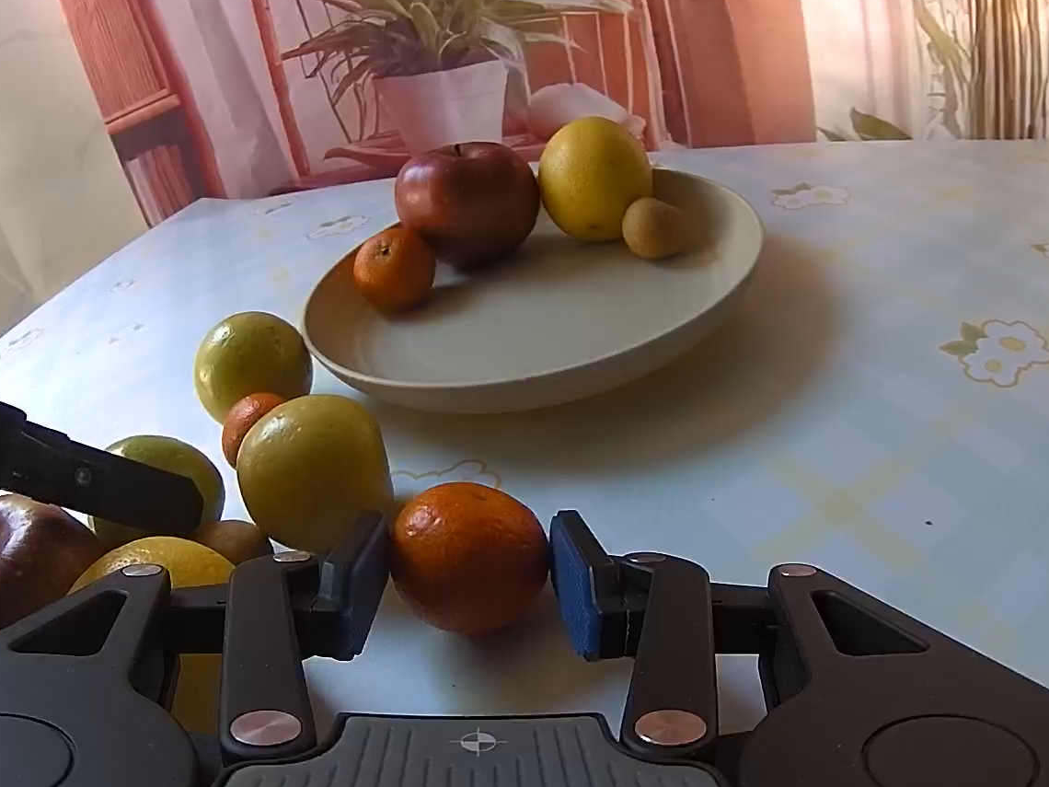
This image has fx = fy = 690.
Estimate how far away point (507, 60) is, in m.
0.559
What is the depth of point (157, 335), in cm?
40.3
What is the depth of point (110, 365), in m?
0.387
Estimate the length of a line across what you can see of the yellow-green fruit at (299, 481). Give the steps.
Real size: about 4.5 cm
Edges: (249, 513), (379, 431)
Apparent size = sqrt((379 - 249)^2 + (513 - 431)^2) = 154 px
